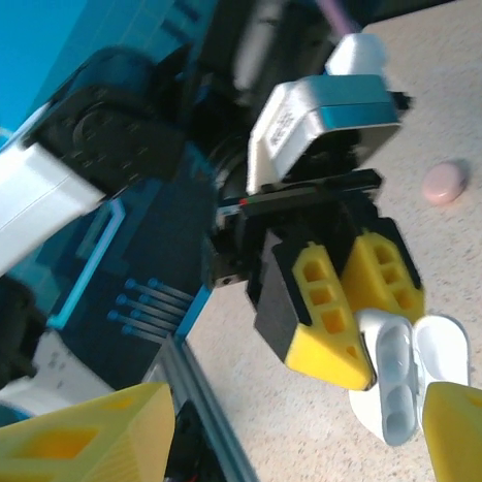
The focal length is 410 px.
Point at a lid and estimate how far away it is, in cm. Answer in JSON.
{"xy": [415, 356], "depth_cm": 17.2}
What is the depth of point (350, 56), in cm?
15.7
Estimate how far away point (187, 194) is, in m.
0.80
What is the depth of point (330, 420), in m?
0.45
